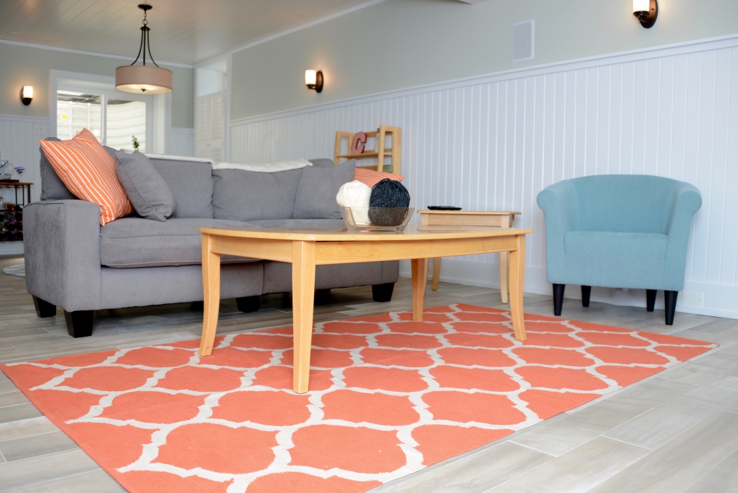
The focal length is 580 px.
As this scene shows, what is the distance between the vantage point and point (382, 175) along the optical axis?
4.12 m

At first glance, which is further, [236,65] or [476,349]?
[236,65]

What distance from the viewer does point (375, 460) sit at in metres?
1.33

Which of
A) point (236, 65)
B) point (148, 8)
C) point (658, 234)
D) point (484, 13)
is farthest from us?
point (236, 65)

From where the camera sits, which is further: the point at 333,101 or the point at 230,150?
the point at 230,150

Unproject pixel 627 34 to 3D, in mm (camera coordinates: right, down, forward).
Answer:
(1592, -1310, 3609)

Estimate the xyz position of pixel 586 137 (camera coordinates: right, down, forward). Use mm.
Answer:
(1428, -712, 3838)

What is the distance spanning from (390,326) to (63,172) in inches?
65.8

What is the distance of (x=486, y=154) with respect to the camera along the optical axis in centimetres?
443

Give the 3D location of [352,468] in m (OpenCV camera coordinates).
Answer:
(-0.04, 0.49, 1.29)

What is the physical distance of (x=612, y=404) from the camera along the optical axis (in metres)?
1.76

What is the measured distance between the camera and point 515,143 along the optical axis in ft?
13.9

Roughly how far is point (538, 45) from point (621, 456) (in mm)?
3338

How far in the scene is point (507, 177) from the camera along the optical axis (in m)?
4.29

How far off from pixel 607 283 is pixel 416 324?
1.09 m

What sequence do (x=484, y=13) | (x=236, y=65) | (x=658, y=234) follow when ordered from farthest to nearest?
(x=236, y=65) > (x=484, y=13) > (x=658, y=234)

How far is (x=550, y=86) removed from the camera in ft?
13.2

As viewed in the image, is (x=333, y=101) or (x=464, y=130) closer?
(x=464, y=130)

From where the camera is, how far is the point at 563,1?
392 cm

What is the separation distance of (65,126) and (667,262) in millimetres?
7292

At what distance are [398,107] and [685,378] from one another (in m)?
3.56

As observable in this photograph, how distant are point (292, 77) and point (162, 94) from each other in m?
2.69

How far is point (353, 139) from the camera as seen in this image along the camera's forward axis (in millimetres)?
5345
